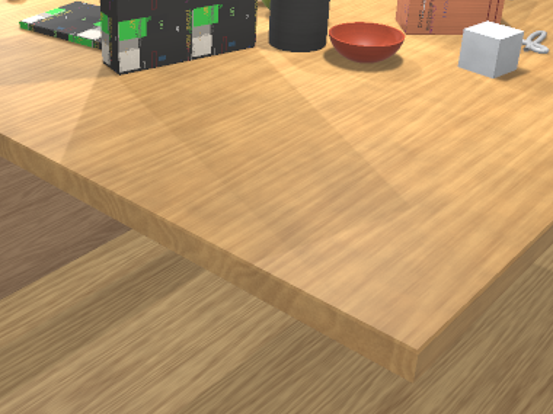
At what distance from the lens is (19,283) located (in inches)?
72.70

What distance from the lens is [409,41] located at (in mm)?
1150

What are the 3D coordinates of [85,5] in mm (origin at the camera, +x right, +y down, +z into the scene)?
(-290, -308, 1206)

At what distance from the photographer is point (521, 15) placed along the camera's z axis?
1.271 metres

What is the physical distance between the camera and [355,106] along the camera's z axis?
95.0 centimetres

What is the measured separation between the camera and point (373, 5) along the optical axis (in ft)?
4.233

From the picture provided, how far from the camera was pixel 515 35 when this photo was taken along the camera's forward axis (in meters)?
1.038

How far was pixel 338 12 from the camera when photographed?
1252 mm

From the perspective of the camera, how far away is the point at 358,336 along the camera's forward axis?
2.050ft

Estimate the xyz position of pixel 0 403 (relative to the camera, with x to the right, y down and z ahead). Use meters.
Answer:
(-0.528, 0.378, 1.554)

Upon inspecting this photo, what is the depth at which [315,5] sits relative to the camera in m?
1.065

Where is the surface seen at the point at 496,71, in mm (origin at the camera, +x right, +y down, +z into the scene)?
(267, -167, 1043)
